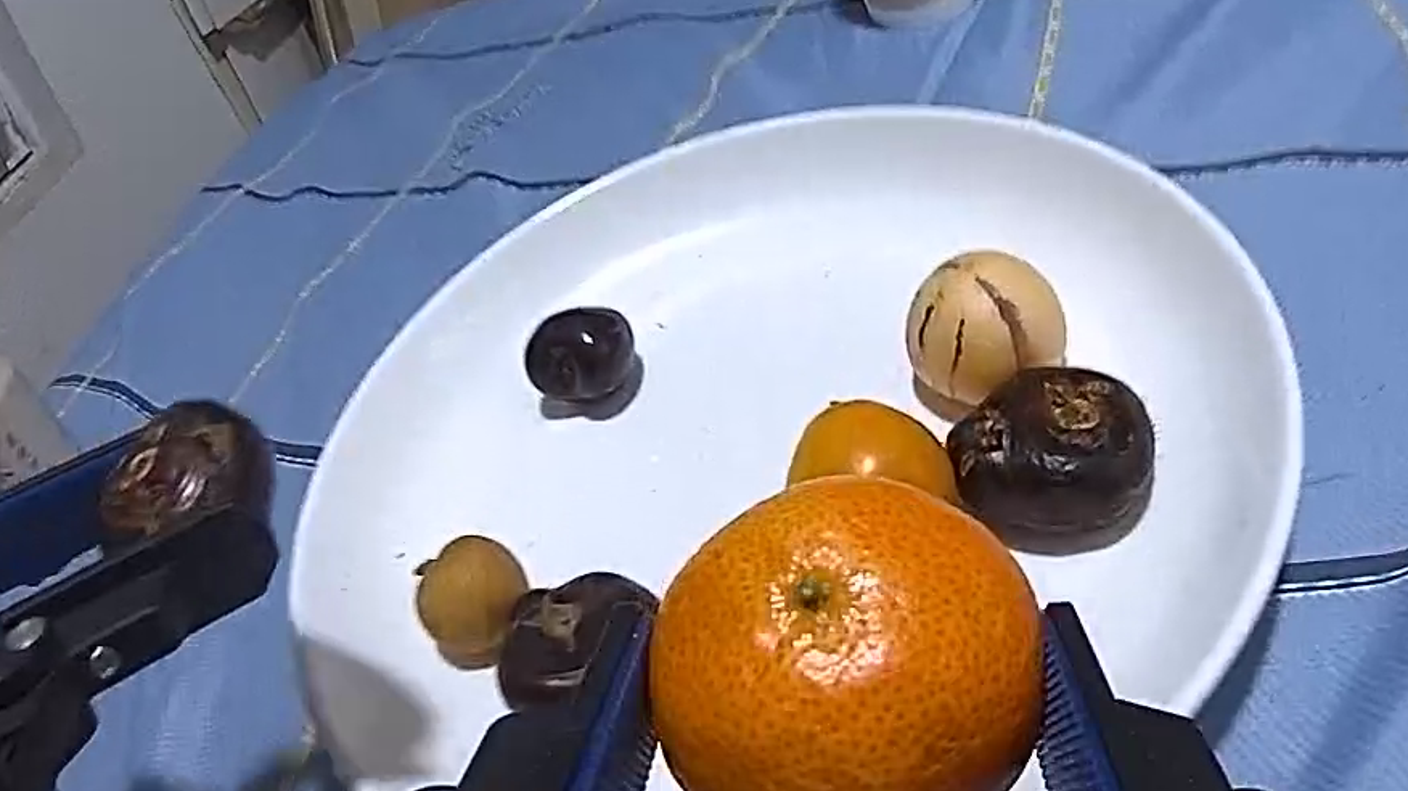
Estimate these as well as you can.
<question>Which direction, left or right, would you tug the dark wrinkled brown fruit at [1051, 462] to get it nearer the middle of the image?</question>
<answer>Left</answer>
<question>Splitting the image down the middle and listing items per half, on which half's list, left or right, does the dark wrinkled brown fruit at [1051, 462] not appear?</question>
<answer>Left</answer>
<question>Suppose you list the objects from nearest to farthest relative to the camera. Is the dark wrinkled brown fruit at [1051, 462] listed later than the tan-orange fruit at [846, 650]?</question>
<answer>Yes</answer>
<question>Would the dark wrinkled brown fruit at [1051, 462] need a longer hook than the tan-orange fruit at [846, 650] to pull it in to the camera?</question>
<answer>Yes</answer>
